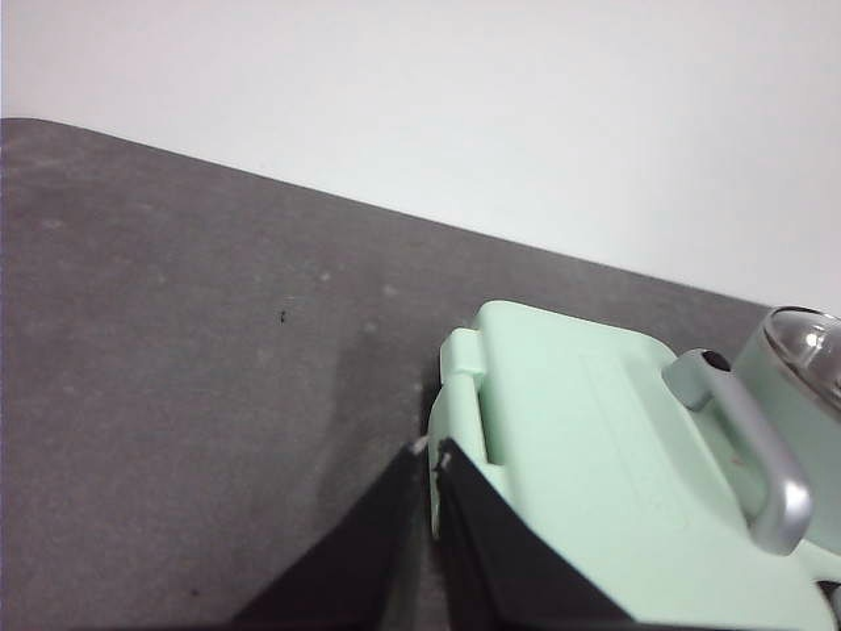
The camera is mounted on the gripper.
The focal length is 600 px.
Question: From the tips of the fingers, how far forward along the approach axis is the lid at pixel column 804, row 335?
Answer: roughly 12 inches

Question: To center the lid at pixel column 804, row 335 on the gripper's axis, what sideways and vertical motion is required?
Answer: right by 11 inches; down by 4 inches

